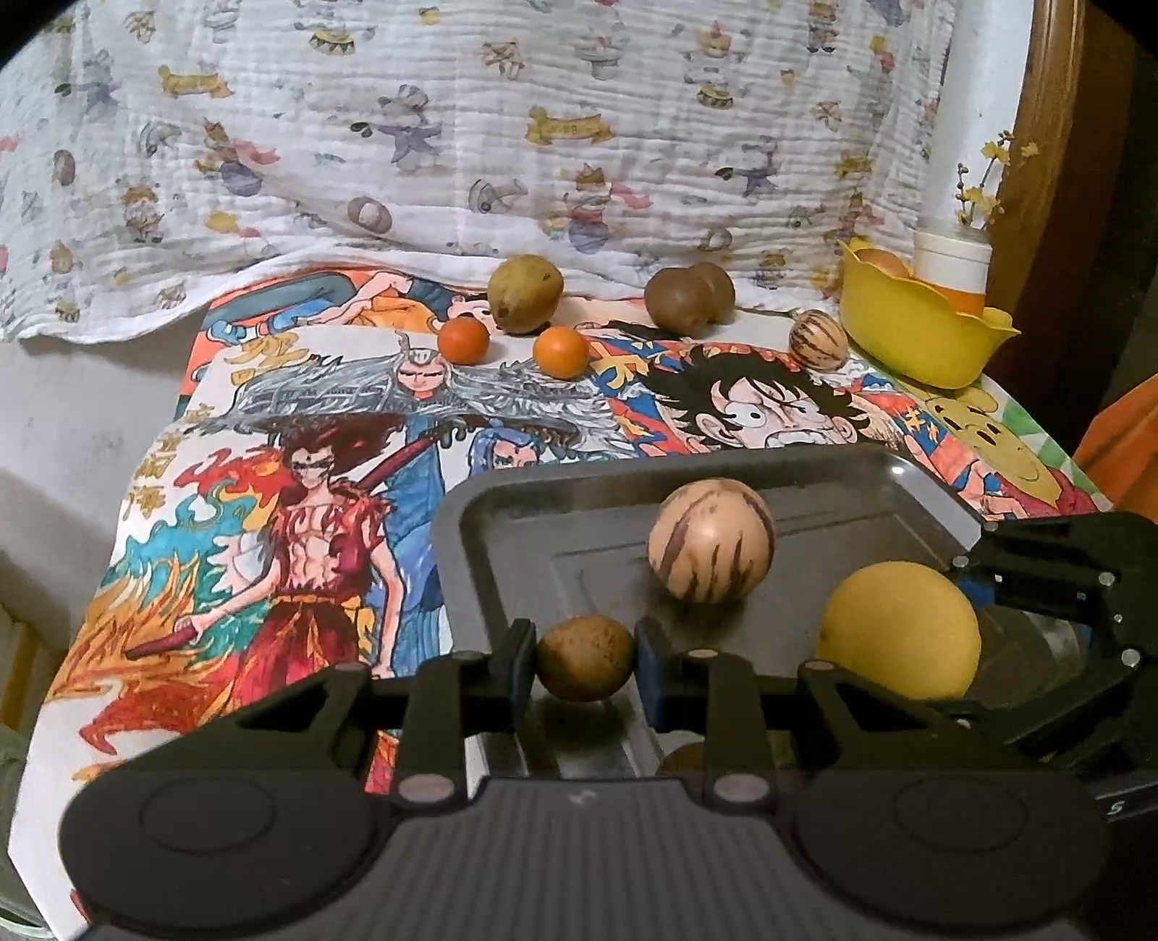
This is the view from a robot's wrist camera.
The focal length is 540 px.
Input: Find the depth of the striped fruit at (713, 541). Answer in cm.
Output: The estimated depth of the striped fruit at (713, 541) from the camera is 18.9 centimeters.
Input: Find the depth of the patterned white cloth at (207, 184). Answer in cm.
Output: The estimated depth of the patterned white cloth at (207, 184) from the camera is 29.7 centimeters.
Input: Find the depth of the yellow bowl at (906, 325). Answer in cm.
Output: The estimated depth of the yellow bowl at (906, 325) from the camera is 41.4 centimeters.
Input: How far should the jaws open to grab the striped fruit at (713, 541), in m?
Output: The width of the striped fruit at (713, 541) is 0.048 meters.
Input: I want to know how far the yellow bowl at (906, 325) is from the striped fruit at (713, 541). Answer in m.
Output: Measured in 3D, the distance from the yellow bowl at (906, 325) to the striped fruit at (713, 541) is 0.382 meters.
